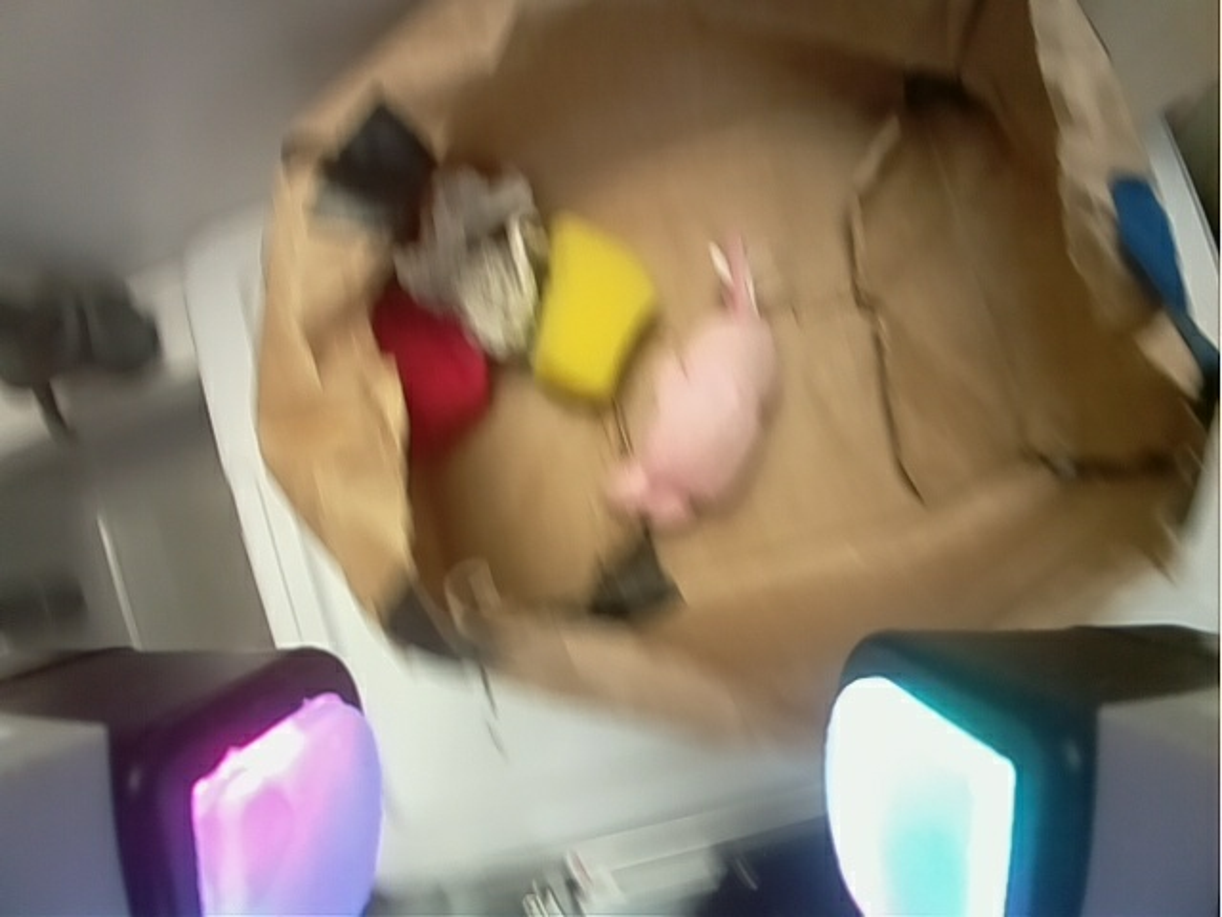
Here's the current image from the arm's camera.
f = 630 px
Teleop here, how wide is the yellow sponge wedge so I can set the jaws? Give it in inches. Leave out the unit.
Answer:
1.6
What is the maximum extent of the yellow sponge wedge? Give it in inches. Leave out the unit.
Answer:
2.3
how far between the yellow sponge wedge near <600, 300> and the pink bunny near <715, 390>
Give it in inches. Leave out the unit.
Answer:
2.0
